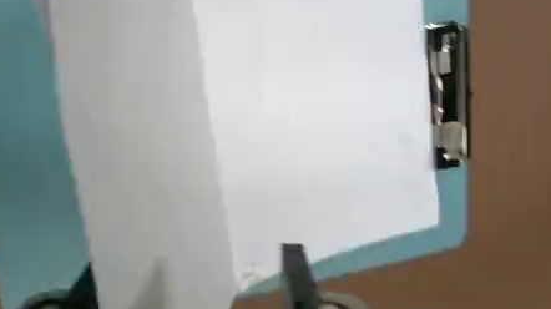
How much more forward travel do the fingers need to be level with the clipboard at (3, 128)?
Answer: Still 10.8 cm.
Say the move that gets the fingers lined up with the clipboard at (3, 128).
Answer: Move 11.7 cm to the left and 2.6 cm up to align with the clipboard at (3, 128).
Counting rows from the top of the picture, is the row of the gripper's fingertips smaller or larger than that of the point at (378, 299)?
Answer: The row number is smaller for the gripper's fingertips.
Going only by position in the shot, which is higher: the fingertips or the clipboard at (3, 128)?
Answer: In the shot, the clipboard at (3, 128) appears higher than the fingertips.
